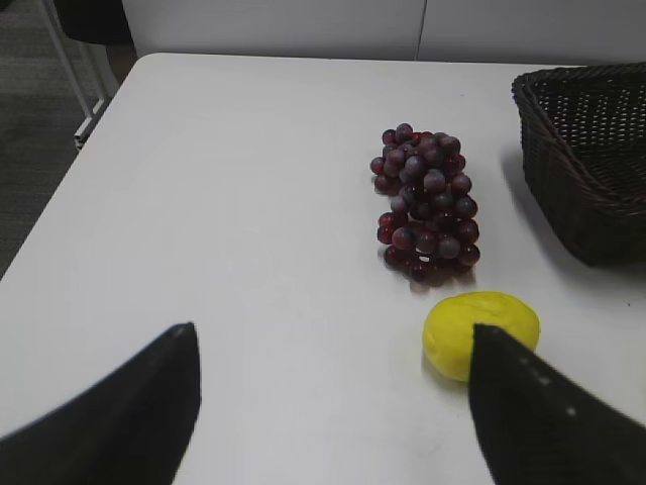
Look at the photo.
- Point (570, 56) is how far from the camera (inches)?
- 27.7 in
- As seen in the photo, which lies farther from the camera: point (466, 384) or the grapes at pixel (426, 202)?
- the grapes at pixel (426, 202)
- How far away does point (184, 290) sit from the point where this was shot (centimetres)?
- 43.5 cm
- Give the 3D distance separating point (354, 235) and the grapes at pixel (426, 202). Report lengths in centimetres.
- 7.5 cm
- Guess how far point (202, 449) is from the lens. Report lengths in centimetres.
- 34.5 cm
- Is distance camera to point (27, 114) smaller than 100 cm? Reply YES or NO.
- NO
